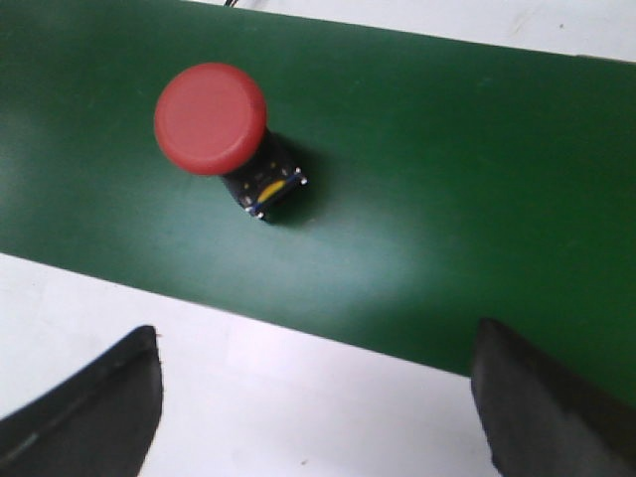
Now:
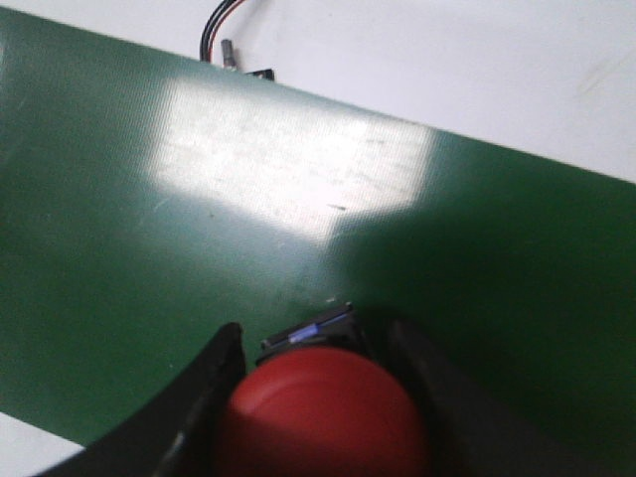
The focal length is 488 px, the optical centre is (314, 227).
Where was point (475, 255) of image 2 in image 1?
[438, 116]
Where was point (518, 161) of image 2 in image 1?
[462, 47]
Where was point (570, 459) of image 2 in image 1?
on the gripper
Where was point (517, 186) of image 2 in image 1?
[463, 64]
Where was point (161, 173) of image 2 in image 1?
hidden
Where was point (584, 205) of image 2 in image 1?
[512, 72]
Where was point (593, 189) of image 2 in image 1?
[517, 60]
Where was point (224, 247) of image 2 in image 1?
hidden
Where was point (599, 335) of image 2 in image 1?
[533, 161]
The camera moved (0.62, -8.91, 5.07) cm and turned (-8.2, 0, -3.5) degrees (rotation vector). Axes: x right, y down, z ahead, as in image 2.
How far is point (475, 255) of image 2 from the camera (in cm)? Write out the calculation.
Match in image 1: (438, 116)
Lens distortion: small
Corrected for the turn = (438, 116) rotated by (8.2, 0, 3.5) degrees = (452, 48)
Shift in y = 48 - 255 = -207 px
Pixels from centre = 48 - 227 = -179 px
Depth = (focal length * move down - pixels from centre * move ahead) / shift = (488 * (-8.91) - (-179) * 5.07) / (-207) = (-4348.08 - (-907.53)) / (-207) = -3440.55 / (-207) = 16.6 cm
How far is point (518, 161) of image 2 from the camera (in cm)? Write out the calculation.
Match in image 1: (462, 47)
Lens distortion: small
Corrected for the turn = (462, 47) rotated by (8.2, 0, 3.5) degrees = (485, -27)
Shift in y = -27 - 161 = -188 px
Pixels from centre = -27 - 227 = -254 px
Depth = (focal length * move down - pixels from centre * move ahead) / shift = (488 * (-8.91) - (-254) * 5.07) / (-188) = (-4348.08 - (-1287.78)) / (-188) = -3060.3 / (-188) = 16.3 cm
